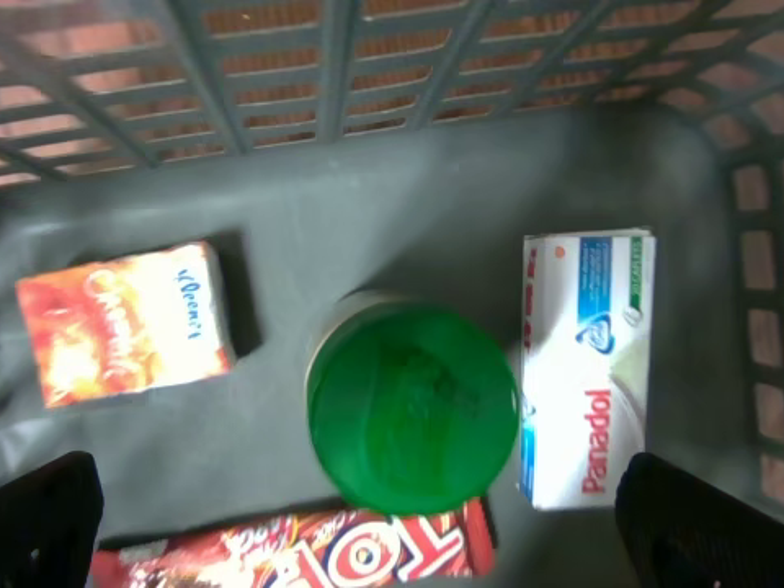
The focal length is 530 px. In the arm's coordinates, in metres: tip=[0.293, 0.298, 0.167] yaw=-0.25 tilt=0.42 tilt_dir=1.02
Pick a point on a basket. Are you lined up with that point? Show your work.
Basket: pixel (678, 106)
Where the gripper would land: (327, 393)
Offset right in the picture ≈ 0.164 m
Offset up in the picture ≈ 0.113 m
Picture right, in the arm's axes = (cos(yaw), sin(yaw)) = (cos(-0.25), sin(-0.25)) = (0.969, -0.247)
Picture up, in the arm's axes = (-sin(yaw), cos(yaw)) = (0.247, 0.969)
Move = offset right × picture right + offset up × picture up = 0.164 × (0.969, -0.247) + 0.113 × (0.247, 0.969) = (0.187, 0.069) m
Goal = tip + move = (0.293, 0.298) + (0.187, 0.069) = (0.480, 0.367) m
Distance to move = √(0.187² + 0.069²) = 0.199 m
Lined up (within 0.02 m)? 0.199 ≥ 0.02, so no
